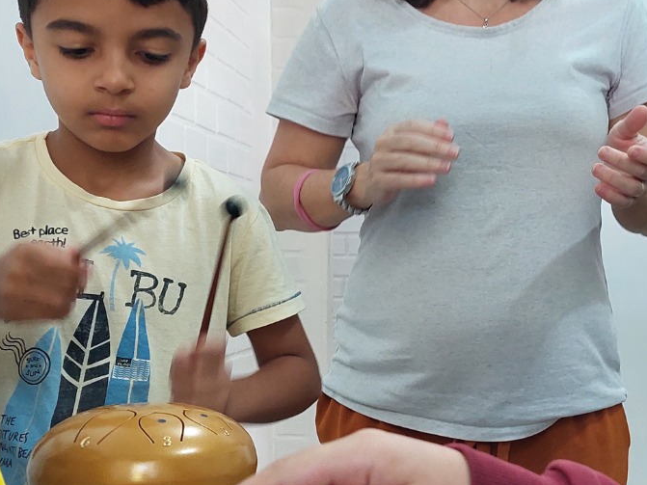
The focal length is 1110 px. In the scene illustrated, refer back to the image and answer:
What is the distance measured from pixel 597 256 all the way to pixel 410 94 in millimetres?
300

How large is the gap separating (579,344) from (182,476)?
603 millimetres

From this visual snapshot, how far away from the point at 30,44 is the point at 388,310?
1.95 ft

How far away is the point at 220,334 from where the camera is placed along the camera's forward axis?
132cm

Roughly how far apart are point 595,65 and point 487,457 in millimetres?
833

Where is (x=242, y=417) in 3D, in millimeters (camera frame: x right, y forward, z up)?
(-96, 1360, -212)

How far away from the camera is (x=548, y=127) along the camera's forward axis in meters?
1.29

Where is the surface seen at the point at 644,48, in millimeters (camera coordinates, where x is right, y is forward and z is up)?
(402, 1356, 244)

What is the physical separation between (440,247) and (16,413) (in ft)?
1.66

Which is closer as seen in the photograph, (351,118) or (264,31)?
(351,118)

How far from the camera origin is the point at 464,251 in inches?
50.8

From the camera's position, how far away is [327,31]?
4.61 feet

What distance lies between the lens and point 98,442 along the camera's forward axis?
33.0 inches

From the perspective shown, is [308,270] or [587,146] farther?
[308,270]

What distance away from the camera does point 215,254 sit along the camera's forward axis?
4.86 feet

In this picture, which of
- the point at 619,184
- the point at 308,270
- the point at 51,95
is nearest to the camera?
the point at 619,184

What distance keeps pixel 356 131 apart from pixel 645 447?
135 centimetres

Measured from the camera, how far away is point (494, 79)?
4.29 feet

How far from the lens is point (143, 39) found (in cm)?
137

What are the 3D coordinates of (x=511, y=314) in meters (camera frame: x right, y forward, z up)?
(0.22, 1.26, -0.08)

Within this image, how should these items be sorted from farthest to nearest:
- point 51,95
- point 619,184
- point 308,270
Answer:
point 308,270 → point 51,95 → point 619,184

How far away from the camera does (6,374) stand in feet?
4.27

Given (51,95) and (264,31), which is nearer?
(51,95)
